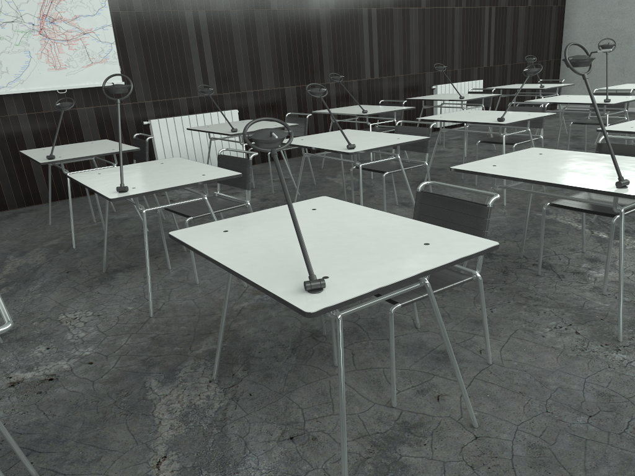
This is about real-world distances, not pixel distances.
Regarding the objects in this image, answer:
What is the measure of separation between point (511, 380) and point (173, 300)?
1.79m

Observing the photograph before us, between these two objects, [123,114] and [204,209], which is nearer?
[204,209]

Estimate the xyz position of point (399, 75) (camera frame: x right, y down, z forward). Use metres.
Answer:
(1.16, -2.31, 7.84)

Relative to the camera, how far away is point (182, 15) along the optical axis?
5904 millimetres

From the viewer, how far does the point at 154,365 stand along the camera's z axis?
238 cm

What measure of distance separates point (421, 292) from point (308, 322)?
2.86ft

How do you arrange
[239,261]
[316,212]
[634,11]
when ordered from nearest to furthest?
[239,261], [316,212], [634,11]

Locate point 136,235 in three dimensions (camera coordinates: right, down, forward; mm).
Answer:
(-1405, -22, 4258)

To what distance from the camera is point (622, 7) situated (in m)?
8.95

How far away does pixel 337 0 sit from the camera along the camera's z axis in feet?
22.9

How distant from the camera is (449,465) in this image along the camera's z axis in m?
1.71

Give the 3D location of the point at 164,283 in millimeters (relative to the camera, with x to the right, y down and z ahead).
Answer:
(-912, 271, 3268)

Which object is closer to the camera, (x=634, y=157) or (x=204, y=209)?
(x=634, y=157)

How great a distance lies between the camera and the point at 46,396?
7.27ft

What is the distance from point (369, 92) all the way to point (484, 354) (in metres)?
5.87

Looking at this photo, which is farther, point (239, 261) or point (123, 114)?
point (123, 114)

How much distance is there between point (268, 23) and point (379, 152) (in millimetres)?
3430

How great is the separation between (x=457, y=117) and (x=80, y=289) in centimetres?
322

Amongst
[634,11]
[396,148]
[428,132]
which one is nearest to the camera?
[428,132]

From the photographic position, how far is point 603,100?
5114 millimetres

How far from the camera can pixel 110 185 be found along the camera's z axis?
285cm

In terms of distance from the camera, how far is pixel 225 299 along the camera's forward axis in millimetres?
2071

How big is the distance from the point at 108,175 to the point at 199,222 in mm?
1404
